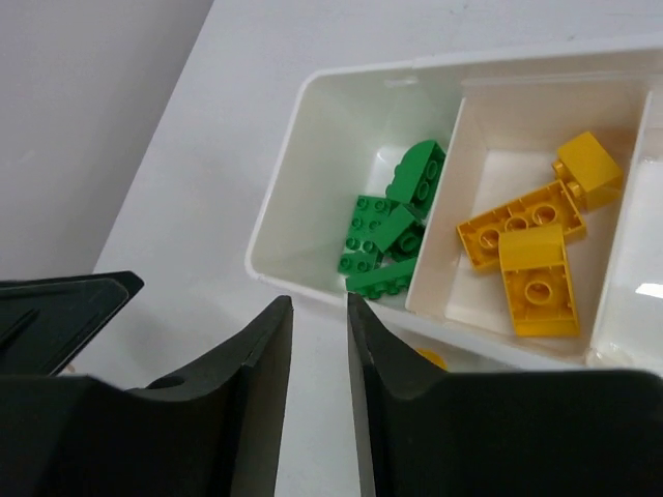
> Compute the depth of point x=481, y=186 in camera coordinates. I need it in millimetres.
274 mm.
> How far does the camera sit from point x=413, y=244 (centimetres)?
Looks like 27.4 cm.
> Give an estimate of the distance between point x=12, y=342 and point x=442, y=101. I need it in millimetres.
~252 mm
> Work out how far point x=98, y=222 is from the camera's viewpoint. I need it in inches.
23.5 in or so.
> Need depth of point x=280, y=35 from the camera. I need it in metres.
Point x=280, y=35 sits about 0.448 m away.
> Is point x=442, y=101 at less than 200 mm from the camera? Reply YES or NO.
NO
